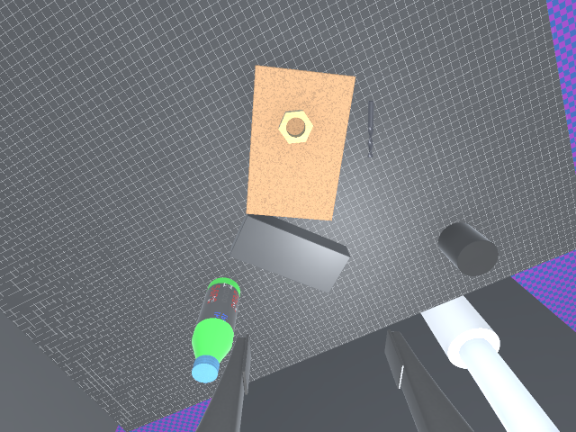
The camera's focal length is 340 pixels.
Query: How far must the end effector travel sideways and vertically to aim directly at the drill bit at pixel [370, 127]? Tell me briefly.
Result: Slide 4.2 in right and 0.1 in up.
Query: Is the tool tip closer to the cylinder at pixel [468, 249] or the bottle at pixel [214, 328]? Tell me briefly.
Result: Should be the bottle.
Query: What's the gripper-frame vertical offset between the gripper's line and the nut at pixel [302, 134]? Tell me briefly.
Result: 0.5 in up relative to the gripper axis.
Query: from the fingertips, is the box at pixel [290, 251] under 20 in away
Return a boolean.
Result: True
